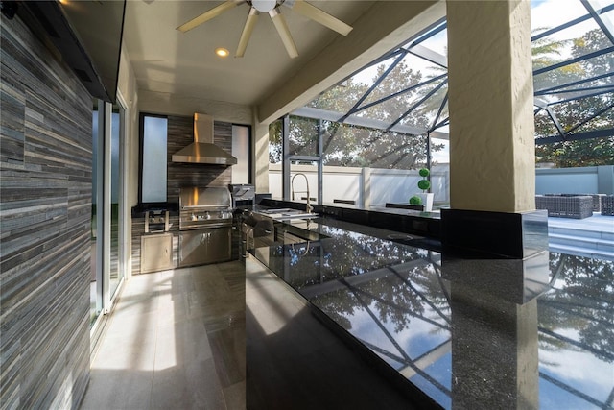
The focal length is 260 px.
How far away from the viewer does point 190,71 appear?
3385 millimetres

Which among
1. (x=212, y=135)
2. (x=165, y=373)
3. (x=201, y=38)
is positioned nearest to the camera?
(x=165, y=373)

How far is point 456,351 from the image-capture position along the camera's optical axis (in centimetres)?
47

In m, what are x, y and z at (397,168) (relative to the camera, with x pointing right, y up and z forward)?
(2.07, 0.83, 5.82)

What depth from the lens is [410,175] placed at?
19.7 ft

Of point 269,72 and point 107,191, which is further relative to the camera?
point 269,72

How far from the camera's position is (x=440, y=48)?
320cm

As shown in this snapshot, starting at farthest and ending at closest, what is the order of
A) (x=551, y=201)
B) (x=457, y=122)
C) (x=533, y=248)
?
1. (x=551, y=201)
2. (x=457, y=122)
3. (x=533, y=248)

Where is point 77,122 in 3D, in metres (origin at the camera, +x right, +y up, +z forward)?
(-1.20, 0.43, 1.33)

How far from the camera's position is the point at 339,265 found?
1036 mm

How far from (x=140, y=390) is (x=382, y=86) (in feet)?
14.7

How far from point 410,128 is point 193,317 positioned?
219 inches

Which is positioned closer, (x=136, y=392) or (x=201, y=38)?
(x=136, y=392)

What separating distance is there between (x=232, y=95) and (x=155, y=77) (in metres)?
1.12

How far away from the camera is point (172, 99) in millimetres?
4176

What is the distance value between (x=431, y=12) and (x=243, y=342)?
2.77 m

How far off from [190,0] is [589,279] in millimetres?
3033

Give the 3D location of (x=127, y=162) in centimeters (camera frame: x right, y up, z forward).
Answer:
(-228, 53, 323)

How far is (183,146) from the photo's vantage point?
4344 millimetres

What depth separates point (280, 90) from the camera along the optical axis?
12.8 ft

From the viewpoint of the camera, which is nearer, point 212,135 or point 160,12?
point 160,12

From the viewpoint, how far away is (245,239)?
3818mm

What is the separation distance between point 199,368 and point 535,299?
191 cm
